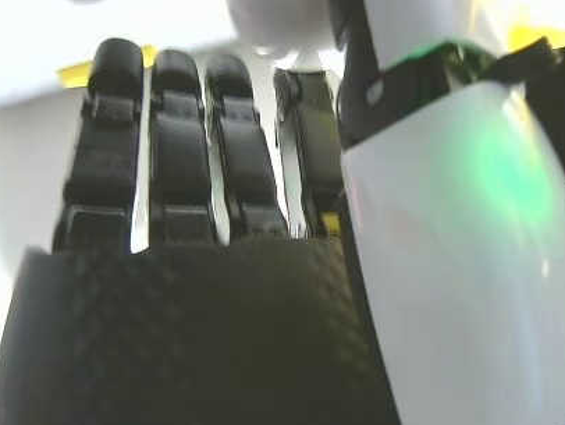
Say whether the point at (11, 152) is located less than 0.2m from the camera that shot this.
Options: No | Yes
No
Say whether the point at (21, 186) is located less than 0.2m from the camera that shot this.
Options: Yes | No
No
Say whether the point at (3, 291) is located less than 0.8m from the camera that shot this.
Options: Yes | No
Yes
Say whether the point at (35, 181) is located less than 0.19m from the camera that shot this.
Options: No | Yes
No
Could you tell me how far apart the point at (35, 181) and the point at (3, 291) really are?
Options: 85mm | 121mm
85mm
